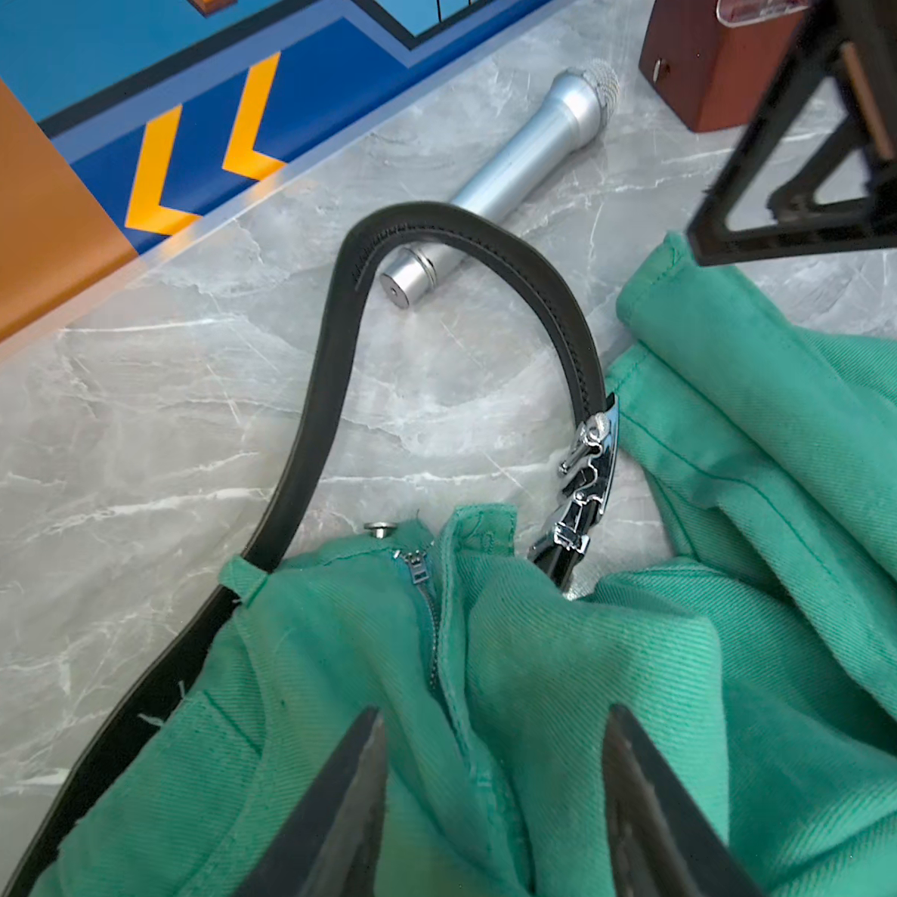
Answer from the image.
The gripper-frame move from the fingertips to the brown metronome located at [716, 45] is sixteen centimetres right, sixteen centimetres up and thirty-eight centimetres forward.
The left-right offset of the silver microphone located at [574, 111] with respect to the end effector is six centimetres right.
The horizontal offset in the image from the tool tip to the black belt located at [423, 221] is four centimetres left.
